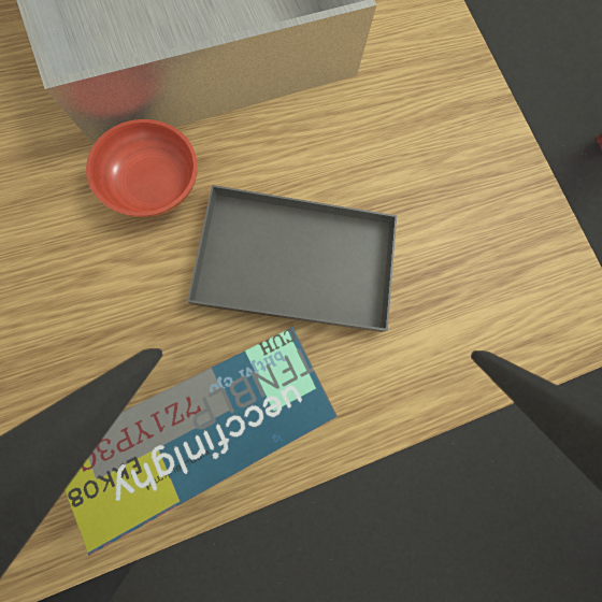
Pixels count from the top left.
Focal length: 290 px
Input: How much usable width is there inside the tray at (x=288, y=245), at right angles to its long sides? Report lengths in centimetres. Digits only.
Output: 9.4
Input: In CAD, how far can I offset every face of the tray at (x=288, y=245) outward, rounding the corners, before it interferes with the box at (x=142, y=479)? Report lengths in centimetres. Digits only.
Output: 1.3
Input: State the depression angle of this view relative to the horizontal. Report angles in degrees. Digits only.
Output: 79
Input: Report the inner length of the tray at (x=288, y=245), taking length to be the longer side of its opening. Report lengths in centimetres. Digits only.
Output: 15.0
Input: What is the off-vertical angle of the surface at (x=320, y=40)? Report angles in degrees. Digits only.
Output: 0
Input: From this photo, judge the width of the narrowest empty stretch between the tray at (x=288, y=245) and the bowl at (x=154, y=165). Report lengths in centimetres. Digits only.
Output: 1.2
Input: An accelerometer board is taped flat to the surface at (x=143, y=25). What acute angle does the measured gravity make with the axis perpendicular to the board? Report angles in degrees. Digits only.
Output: 0
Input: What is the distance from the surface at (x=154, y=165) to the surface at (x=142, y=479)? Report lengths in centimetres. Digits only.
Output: 23.1
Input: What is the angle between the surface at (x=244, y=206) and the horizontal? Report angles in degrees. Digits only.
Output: 0
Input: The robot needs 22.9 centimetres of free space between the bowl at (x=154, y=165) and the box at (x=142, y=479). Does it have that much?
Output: No.
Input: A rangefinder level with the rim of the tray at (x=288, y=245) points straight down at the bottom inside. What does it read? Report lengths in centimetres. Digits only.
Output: 1.2
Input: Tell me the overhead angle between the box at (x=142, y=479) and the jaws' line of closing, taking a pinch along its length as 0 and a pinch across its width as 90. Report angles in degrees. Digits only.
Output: 27
